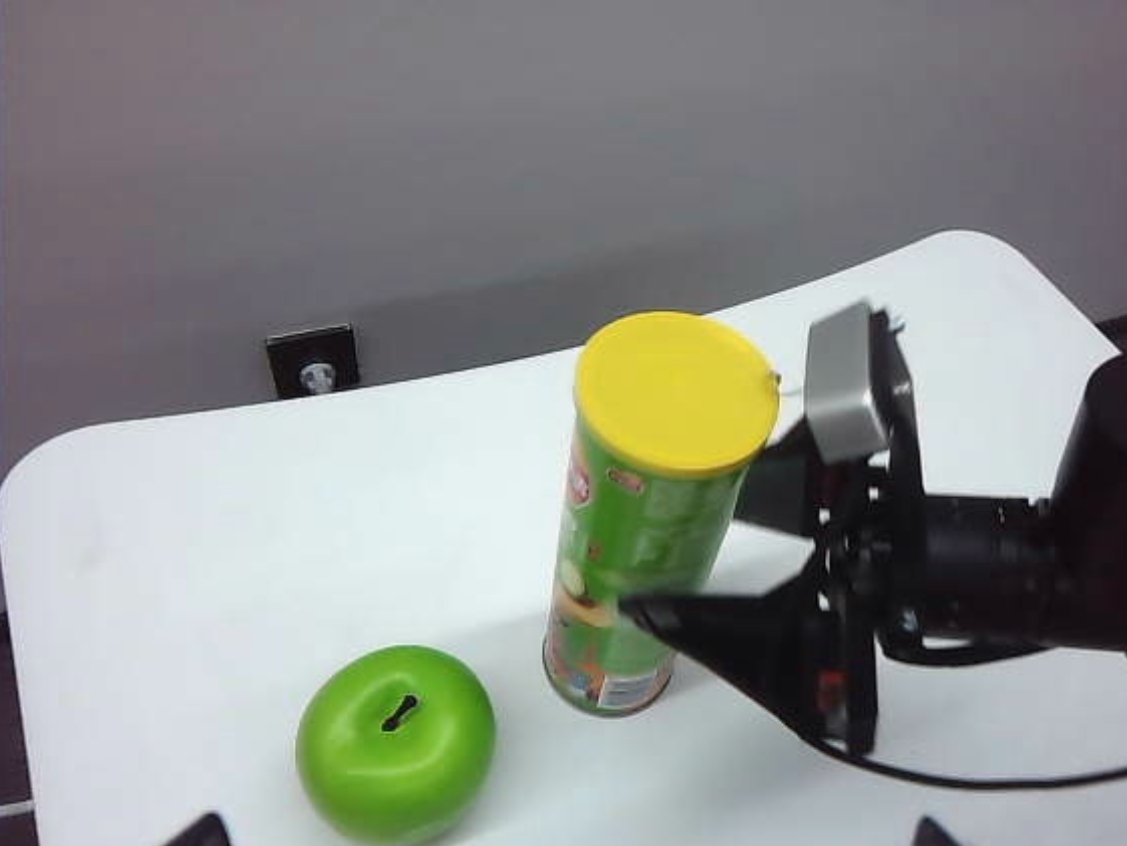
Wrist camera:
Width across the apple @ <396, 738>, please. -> About 7.9 cm
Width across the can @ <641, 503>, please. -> About 6.1 cm
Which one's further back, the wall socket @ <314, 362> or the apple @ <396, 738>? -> The wall socket
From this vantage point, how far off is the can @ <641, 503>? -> About 30.4 cm
